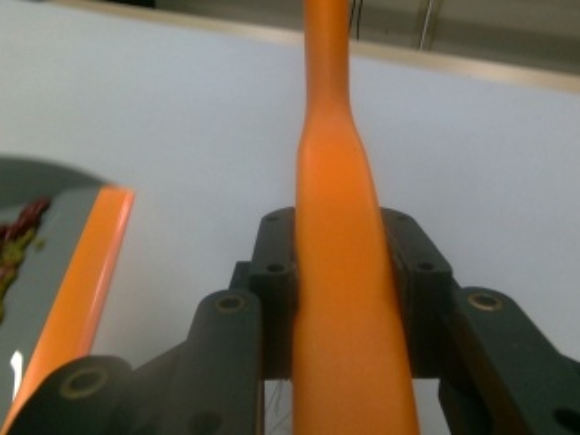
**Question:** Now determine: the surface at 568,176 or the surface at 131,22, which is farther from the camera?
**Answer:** surface at 131,22

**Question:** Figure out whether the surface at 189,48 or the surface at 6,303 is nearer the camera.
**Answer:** surface at 6,303

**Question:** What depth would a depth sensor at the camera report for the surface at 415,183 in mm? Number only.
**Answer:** 223

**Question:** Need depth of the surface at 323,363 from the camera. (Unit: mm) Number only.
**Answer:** 72

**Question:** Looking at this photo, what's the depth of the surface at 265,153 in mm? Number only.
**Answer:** 245

